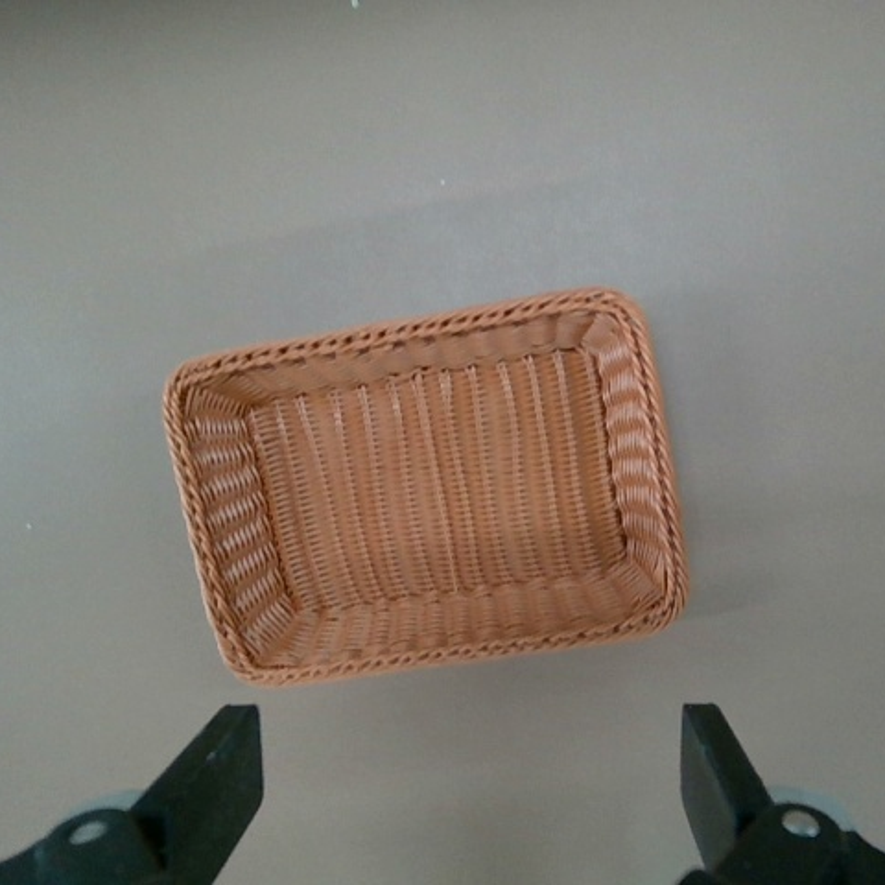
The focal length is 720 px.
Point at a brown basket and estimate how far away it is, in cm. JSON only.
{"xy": [436, 489], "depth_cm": 56.0}
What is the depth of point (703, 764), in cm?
13.1
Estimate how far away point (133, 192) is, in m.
0.550
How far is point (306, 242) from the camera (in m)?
0.547
